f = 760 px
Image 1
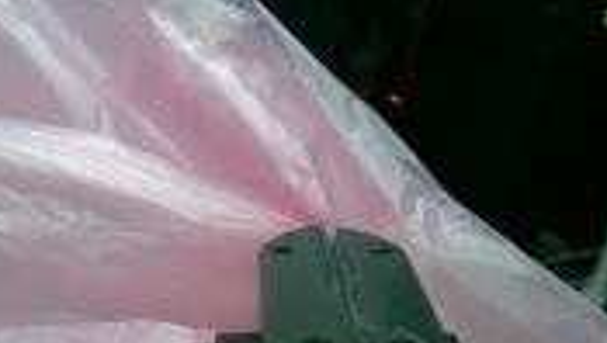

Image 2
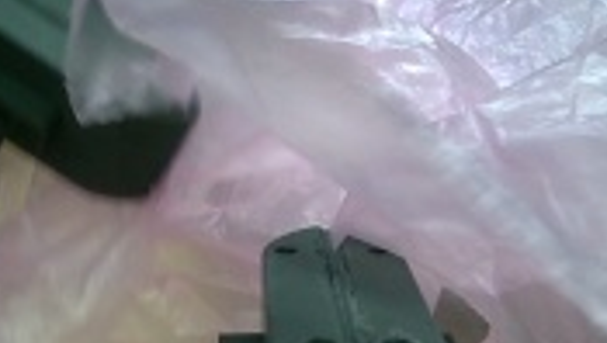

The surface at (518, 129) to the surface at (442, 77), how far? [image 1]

0.38 meters

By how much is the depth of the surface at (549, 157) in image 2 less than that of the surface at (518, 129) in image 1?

1.56 meters

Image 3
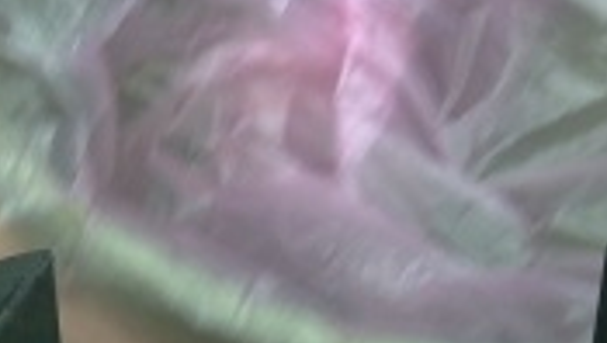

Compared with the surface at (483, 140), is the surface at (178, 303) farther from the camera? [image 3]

no

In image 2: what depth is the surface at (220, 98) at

0.11 meters

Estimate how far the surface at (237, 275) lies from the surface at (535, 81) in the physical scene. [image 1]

1.57 meters

